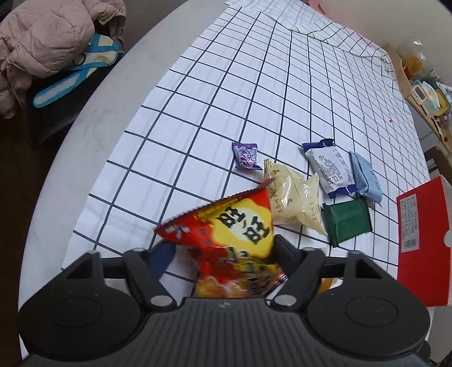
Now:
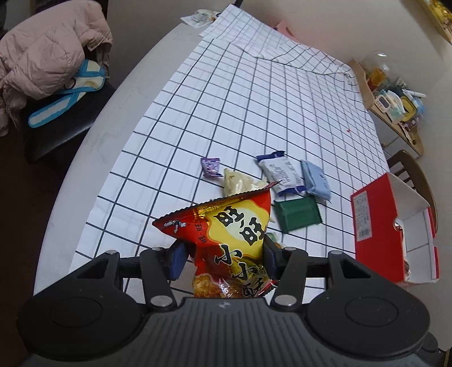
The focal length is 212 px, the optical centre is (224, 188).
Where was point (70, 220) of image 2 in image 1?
[54, 227]
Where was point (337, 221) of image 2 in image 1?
[384, 229]
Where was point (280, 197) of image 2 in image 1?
[330, 199]
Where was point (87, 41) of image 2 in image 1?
[97, 14]
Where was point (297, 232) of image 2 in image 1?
[346, 243]
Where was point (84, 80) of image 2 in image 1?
[95, 55]
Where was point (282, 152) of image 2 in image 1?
[331, 141]
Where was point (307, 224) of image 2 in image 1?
[358, 234]
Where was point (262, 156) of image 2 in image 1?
[309, 145]
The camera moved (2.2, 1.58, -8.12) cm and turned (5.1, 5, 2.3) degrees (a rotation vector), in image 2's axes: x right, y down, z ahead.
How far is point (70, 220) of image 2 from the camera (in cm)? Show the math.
Match in image 1: (54, 227)
Lens distortion: too large to triangulate
Depth by eye ≈ 21.4 cm
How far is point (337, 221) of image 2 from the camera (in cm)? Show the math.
Match in image 1: (384, 229)
Lens distortion: too large to triangulate
Depth by eye ≈ 36.5 cm
